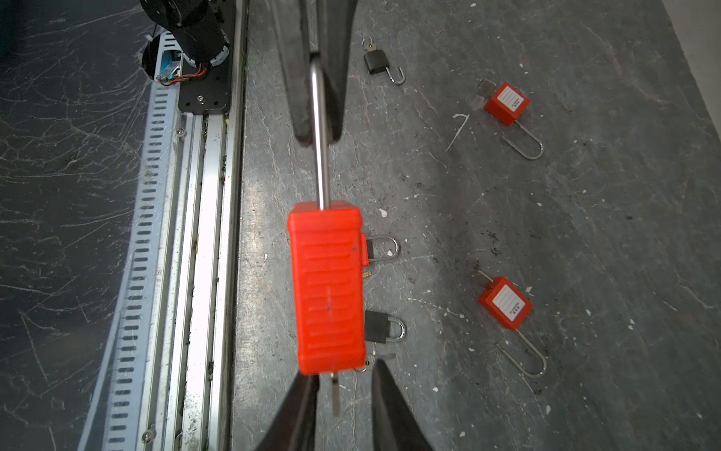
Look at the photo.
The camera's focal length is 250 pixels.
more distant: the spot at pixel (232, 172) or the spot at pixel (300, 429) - the spot at pixel (232, 172)
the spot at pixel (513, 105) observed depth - 360 mm
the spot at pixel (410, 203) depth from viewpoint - 347 mm
